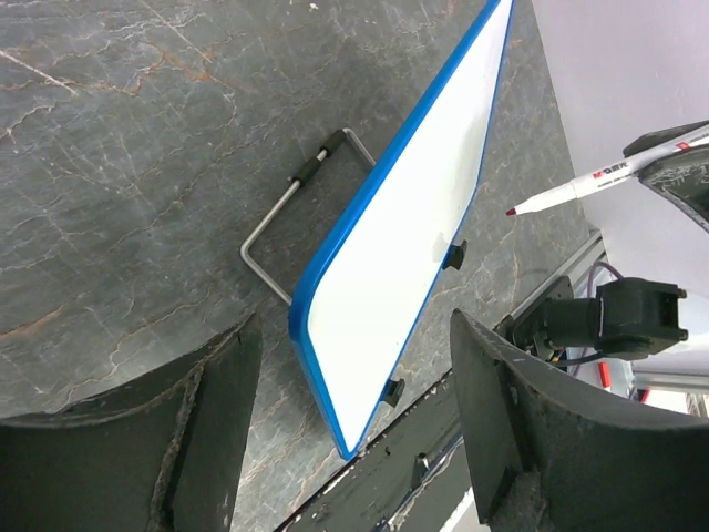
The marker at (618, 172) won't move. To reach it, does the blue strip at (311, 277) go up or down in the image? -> up
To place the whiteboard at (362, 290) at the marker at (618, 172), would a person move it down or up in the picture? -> up
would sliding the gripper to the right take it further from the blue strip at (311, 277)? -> yes
